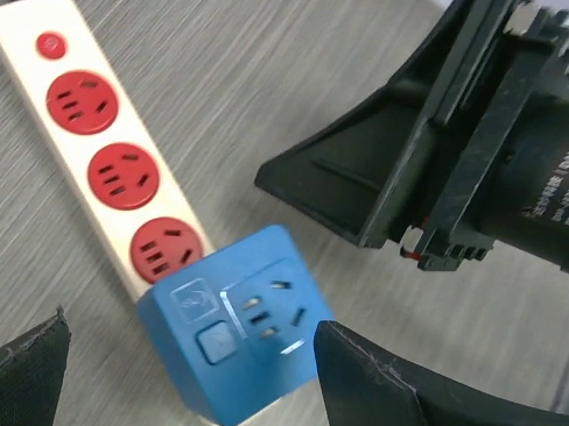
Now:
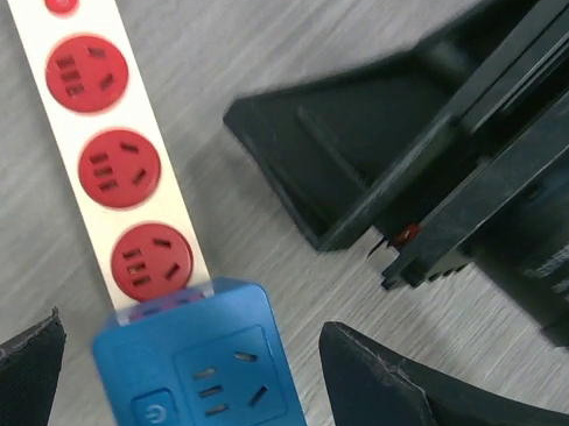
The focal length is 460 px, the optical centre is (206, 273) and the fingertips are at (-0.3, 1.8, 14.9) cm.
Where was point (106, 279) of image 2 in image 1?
[128, 273]
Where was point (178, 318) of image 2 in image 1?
[216, 262]
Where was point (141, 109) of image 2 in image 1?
[135, 126]
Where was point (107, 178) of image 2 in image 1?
[115, 184]
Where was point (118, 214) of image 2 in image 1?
[130, 213]
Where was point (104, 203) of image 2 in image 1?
[116, 205]
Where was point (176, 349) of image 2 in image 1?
[222, 286]
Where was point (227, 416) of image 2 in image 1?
[277, 337]
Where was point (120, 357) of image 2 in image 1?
[177, 300]
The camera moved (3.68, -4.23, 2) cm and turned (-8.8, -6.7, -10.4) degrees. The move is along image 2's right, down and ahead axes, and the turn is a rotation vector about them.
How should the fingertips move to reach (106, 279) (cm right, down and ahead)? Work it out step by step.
Same point in image 1: (128, 273)
Lens distortion: small
With the camera's turn undone = (128, 273) rotated by (8.8, 6.7, 10.4) degrees = (189, 193)
Parallax in y = 193 − 279 = -86 px
Pixels from centre = 193 − 273 = -80 px
Depth = (focal length × move down − pixels from centre × move ahead) / parallax = (460 × (-4.23) − (-80) × 2) / (-86) = (-1945.8 − (-160)) / (-86) = -1785.8 / (-86) = 20.8 cm
Right of the camera = (x − centre x) × depth / focal length = (106 − 206) × 20.8 / 460 = -4.5 cm
Down from the camera = (y − centre y) × depth / focal length = (279 − 273) × 20.8 / 460 = 0.3 cm
From the fingertips = (right, down, depth) − fingertips = (-4.5, 0.3, 20.8) − (-0.3, 1.8, 14.9) = (-4.2, -1.5, 5.9) cm
Is that point where the fingertips would close? no
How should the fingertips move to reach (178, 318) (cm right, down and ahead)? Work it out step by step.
Same point in image 1: (216, 262)
Lens distortion: small
With the camera's turn undone = (216, 262) rotated by (8.8, 6.7, 10.4) degrees = (279, 197)
Parallax in y = 197 − 318 = -121 px
Pixels from centre = 197 − 273 = -76 px
Depth = (focal length × move down − pixels from centre × move ahead) / parallax = (460 × (-4.23) − (-76) × 2) / (-121) = (-1945.8 − (-152)) / (-121) = -1793.8 / (-121) = 14.8 cm
Right of the camera = (x − centre x) × depth / focal length = (178 − 206) × 14.8 / 460 = -0.9 cm
Down from the camera = (y − centre y) × depth / focal length = (318 − 273) × 14.8 / 460 = 1.4 cm
From the fingertips = (right, down, depth) − fingertips = (-0.9, 1.4, 14.8) − (-0.3, 1.8, 14.9) = (-0.6, -0.4, -0.1) cm
Is that point where the fingertips would close? yes
